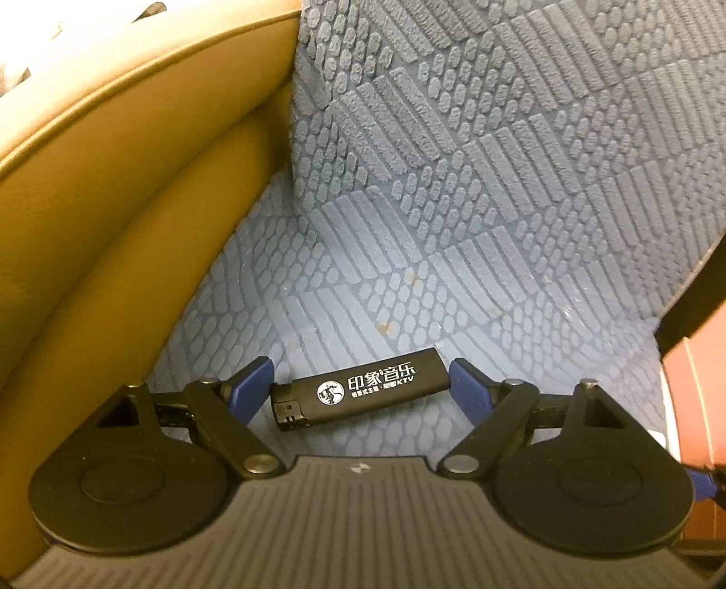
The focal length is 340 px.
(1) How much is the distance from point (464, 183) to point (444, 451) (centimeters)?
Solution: 16.4
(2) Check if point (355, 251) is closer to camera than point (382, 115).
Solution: no
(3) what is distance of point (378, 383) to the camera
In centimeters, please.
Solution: 14.7
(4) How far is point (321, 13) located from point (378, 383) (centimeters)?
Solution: 20.8
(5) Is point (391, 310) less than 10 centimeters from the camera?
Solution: no
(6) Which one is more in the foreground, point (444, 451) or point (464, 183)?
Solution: point (444, 451)
